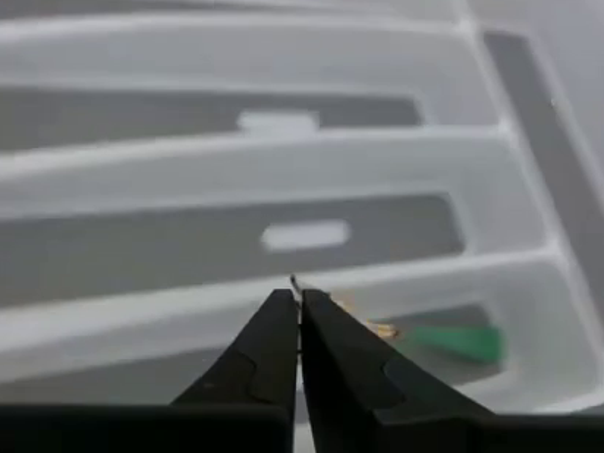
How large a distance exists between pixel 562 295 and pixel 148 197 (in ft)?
0.597

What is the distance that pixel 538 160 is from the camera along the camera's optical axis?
0.301m

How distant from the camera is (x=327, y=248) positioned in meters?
0.220

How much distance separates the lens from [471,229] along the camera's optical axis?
0.251m

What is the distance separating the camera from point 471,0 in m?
0.307

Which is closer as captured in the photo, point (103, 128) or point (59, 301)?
point (59, 301)

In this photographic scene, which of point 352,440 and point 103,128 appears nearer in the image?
point 352,440

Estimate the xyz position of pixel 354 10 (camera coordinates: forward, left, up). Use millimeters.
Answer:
(280, -30, 126)

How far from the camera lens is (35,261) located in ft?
0.547

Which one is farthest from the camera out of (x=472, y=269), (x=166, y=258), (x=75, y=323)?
(x=472, y=269)

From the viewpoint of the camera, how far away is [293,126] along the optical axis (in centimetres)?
23.8

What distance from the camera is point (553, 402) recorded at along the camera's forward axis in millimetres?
211

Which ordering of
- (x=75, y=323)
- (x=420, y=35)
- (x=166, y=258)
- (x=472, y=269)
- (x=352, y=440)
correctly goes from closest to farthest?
1. (x=352, y=440)
2. (x=75, y=323)
3. (x=166, y=258)
4. (x=472, y=269)
5. (x=420, y=35)

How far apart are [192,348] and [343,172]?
10.1 cm

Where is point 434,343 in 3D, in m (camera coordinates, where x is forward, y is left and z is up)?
(0.221, -0.059, -0.053)

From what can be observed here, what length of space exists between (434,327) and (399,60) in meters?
0.133

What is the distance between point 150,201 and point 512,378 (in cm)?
18.3

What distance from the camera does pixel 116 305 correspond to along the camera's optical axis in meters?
0.172

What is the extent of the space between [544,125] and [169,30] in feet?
0.793

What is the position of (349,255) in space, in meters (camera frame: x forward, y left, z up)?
(0.223, -0.021, -0.014)

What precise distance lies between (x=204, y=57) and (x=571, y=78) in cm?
24.5

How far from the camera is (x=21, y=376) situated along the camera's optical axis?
151 mm

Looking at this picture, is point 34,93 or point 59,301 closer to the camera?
point 59,301
